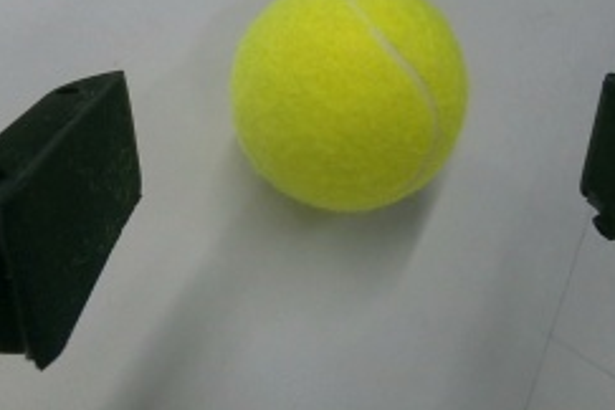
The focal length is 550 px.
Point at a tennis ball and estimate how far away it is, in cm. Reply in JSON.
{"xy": [350, 79], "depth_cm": 12.8}
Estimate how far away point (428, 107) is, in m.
0.14
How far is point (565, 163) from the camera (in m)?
0.21
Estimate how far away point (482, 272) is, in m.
0.18
